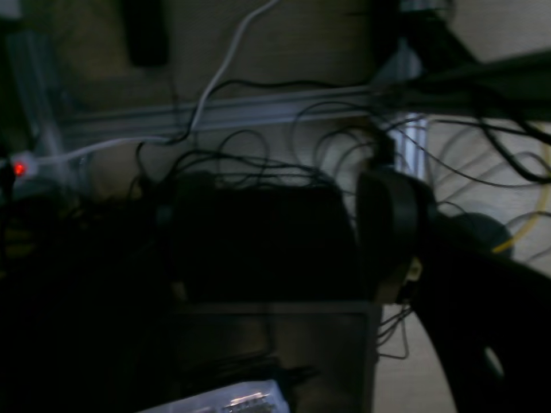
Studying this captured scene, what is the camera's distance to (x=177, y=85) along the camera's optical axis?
1.398 feet

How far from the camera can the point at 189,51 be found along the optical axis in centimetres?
41.0

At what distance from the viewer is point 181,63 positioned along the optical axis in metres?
0.416

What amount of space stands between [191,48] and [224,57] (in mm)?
43

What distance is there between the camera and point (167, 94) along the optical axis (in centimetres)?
43.3

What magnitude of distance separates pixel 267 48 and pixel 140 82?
17.8cm

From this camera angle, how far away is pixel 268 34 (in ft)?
1.289

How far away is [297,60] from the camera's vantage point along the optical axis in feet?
1.307

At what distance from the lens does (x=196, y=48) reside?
0.407 m

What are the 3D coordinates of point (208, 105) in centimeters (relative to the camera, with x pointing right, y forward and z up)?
(-9.1, 43.1, 13.7)

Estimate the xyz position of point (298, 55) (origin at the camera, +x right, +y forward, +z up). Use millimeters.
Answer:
(29, 396, 191)

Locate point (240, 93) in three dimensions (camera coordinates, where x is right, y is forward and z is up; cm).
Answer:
(-4.5, 42.1, 15.1)

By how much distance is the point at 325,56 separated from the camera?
0.392 m

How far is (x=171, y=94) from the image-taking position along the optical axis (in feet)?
1.415
